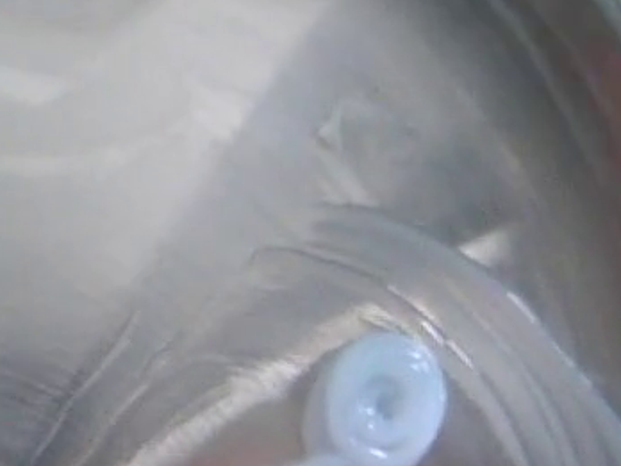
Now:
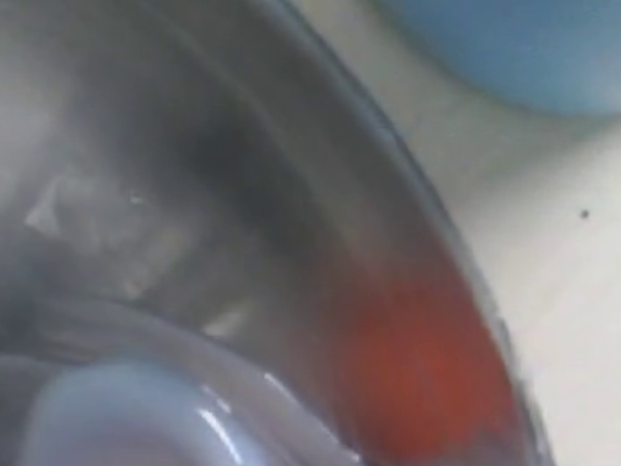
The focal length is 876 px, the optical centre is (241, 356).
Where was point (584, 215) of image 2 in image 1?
out of view
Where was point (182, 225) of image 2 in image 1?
[449, 149]
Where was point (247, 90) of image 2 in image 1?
[517, 30]
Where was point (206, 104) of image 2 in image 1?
[479, 40]
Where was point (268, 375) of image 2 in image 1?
[513, 296]
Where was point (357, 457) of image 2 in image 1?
[590, 383]
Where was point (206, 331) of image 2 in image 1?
[460, 248]
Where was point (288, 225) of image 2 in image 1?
[543, 156]
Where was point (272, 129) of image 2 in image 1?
[536, 66]
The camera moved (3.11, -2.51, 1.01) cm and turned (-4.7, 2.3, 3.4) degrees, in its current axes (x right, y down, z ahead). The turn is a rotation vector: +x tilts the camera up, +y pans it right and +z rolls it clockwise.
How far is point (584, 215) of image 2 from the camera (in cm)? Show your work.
Same point in image 1: out of view, so can't triangulate
Depth by eye ≈ 13.5 cm
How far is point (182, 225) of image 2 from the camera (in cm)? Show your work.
Same point in image 1: (449, 149)
Lens distortion: small
Corrected for the turn = (449, 149) rotated by (4.7, -2.3, -3.4) degrees = (402, 62)
Shift in x = 402 - 182 = 220 px
Pixels from centre = 402 - 241 = 161 px
Depth = (focal length × move right - pixels from centre × move ahead) / shift = (876 × 3.11 - 161 × 1.01) / 220 = (2724.36 - 162.61) / 220 = 2561.75 / 220 = 11.6 cm
